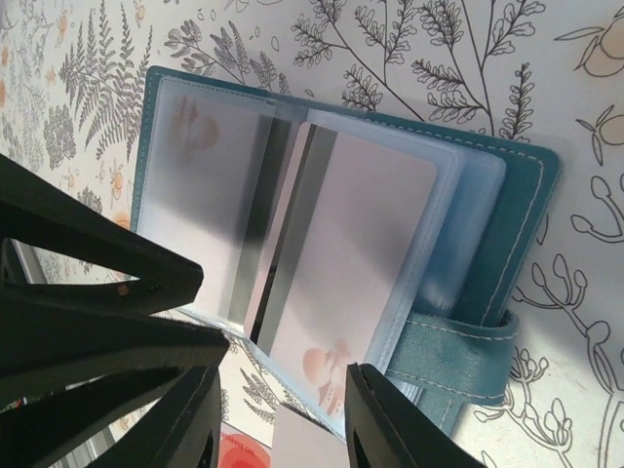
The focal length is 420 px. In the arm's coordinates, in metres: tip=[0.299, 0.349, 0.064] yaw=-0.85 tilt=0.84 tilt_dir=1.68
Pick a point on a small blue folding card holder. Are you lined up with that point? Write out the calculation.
Small blue folding card holder: pixel (454, 348)
Spot straight below the gripper: (377, 352)
Offset right in the image ≈ 0.022 m
Offset up in the image ≈ 0.005 m
Image right, in the arm's axes = (cos(yaw), sin(yaw)) = (cos(-0.85), sin(-0.85)) = (0.660, -0.751)
Image up, in the arm's axes = (-sin(yaw), cos(yaw)) = (0.751, 0.660)
Move = offset right × image right + offset up × image up = 0.022 × (0.660, -0.751) + 0.005 × (0.751, 0.660) = (0.018, -0.013) m
New position = tip + move = (0.299, 0.349) + (0.018, -0.013) = (0.317, 0.336) m
Distance to move = √(0.018² + (-0.013)²) = 0.022 m
Lined up (within 0.02 m)? 0.022 ≥ 0.02, so no
